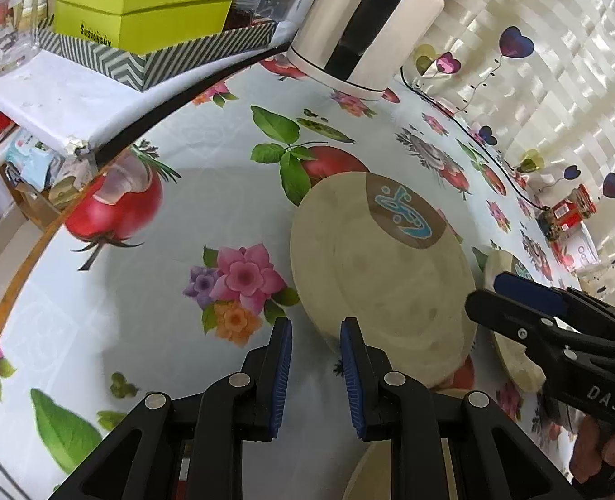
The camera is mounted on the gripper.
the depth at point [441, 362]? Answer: 5.7 in
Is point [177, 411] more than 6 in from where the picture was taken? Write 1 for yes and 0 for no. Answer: 0
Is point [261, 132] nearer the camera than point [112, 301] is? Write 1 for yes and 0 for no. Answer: 0
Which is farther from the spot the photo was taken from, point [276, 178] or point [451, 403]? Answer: point [276, 178]
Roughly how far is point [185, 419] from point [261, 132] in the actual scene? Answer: 7.7 in
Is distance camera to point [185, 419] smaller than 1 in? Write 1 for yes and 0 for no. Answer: 0
